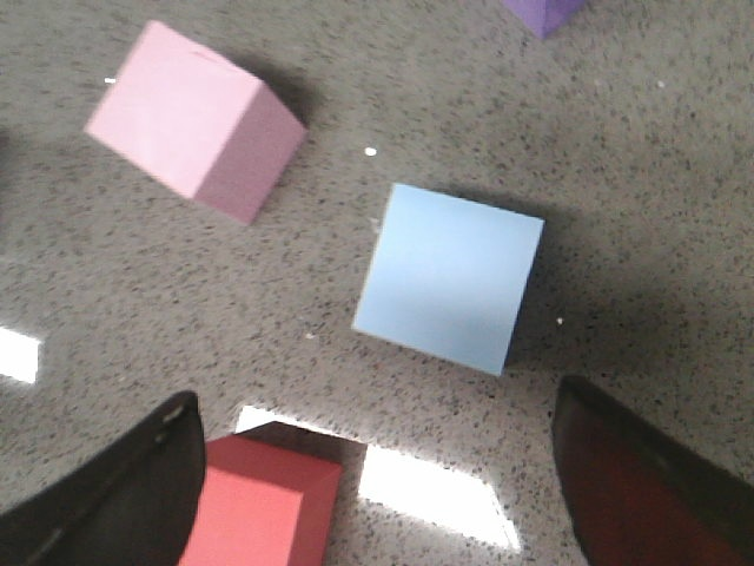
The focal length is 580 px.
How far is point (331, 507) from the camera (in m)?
0.274
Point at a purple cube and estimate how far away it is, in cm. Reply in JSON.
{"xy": [548, 20], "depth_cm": 26.9}
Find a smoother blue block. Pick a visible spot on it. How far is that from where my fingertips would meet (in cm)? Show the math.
Where the fingertips would meet: pixel (388, 428), depth ≈ 11.7 cm
Smoother blue block: pixel (451, 262), depth ≈ 21.8 cm
Forward = object depth − fingertip depth = 21.8 − 11.7 = 10.1 cm
Right of the fingertips ≈ 2.6 cm
Down from the fingertips ≈ -3.5 cm
Total distance = √(forward² + right² + down²) = √(10.1² + 2.6² + (-3.5)²) = 11.0 cm
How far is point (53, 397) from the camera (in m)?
0.316
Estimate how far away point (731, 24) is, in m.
0.268
